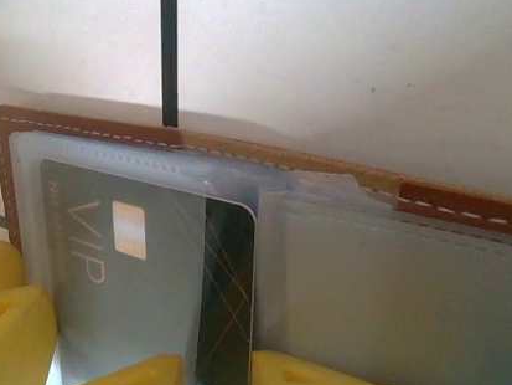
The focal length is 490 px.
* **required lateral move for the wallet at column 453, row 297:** right
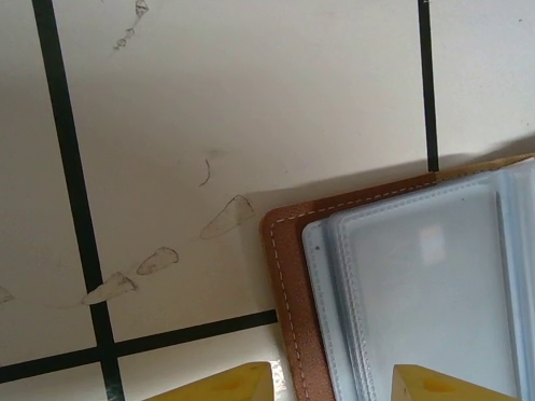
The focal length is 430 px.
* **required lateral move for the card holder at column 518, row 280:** right
